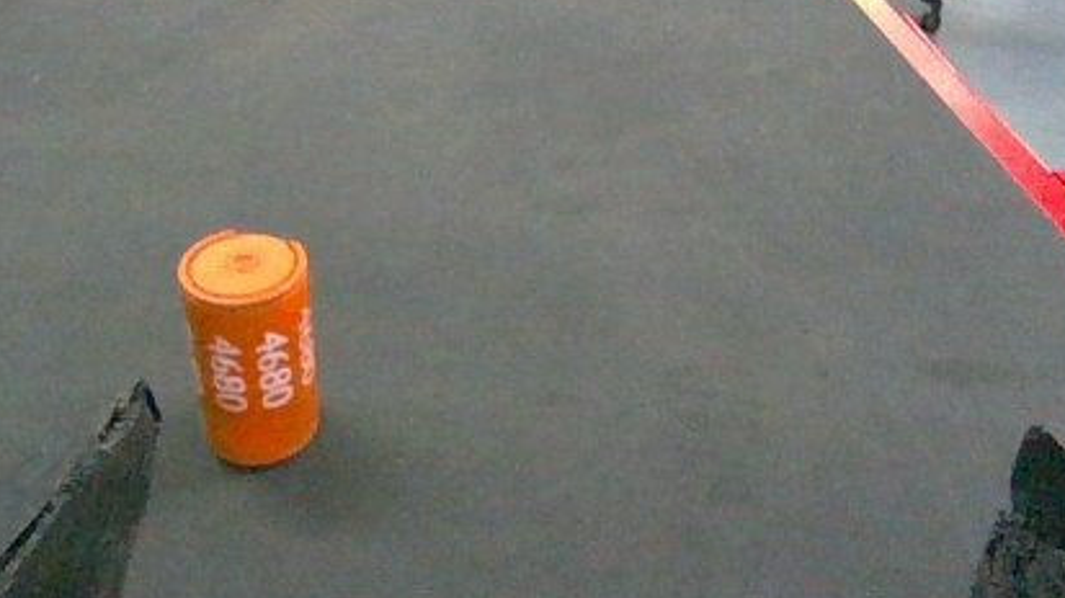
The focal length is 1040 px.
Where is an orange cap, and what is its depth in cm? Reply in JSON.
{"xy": [248, 349], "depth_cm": 36.6}
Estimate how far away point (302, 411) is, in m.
0.396
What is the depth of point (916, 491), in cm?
39.7
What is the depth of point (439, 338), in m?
0.467
